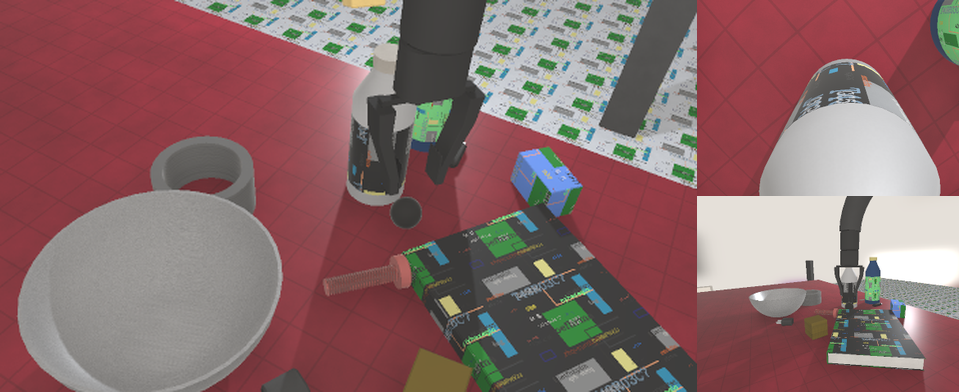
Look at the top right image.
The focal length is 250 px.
[INFO] the spot at (761, 89)-the spot at (833, 102) closer to camera: The spot at (833, 102)
[INFO] measured depth of the spot at (859, 34): 6.7 in
[INFO] farthest of the spot at (903, 16) and the spot at (710, 121): The spot at (710, 121)
[INFO] depth reading for the spot at (703, 36): 6.9 in
[INFO] the spot at (714, 148) depth from viewpoint: 8.1 in
[INFO] Euclidean distance the spot at (833, 102) to the spot at (903, 16): 4.4 in
